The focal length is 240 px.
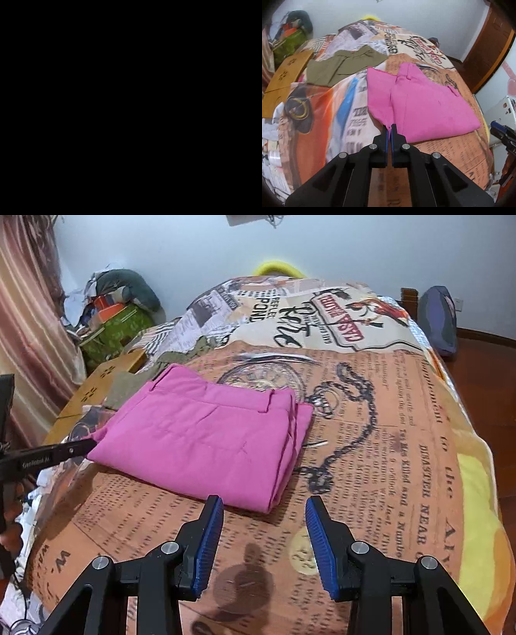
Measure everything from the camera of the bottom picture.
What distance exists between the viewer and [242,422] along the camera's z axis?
234mm

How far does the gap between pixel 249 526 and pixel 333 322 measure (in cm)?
45.0

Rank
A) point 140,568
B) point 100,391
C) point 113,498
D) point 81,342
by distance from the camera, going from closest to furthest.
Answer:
point 140,568, point 113,498, point 100,391, point 81,342

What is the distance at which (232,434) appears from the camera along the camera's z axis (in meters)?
0.221

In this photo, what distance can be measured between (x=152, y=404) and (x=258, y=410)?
127 millimetres

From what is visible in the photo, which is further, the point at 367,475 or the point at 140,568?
the point at 367,475

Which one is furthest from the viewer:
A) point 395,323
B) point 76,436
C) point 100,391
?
point 100,391

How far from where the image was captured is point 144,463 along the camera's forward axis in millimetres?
202

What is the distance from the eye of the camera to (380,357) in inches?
13.11

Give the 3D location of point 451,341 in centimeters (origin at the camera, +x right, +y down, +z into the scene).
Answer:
(111.4, -51.9, 98.5)

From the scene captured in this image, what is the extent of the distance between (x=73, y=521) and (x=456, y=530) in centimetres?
36.9

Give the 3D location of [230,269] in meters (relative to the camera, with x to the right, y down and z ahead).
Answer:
(-0.185, -1.037, 1.338)

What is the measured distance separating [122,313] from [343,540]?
6.145 feet

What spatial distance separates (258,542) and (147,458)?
0.409ft

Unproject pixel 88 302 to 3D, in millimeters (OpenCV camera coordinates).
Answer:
(-1357, -1017, 1377)

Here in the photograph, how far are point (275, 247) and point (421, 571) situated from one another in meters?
1.609

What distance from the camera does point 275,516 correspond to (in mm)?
179

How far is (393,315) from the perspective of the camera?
1.430 ft

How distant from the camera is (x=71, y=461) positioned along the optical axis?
1.352ft

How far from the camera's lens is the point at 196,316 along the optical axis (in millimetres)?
712

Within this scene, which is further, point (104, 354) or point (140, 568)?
point (104, 354)

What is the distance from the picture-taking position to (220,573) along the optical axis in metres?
0.133
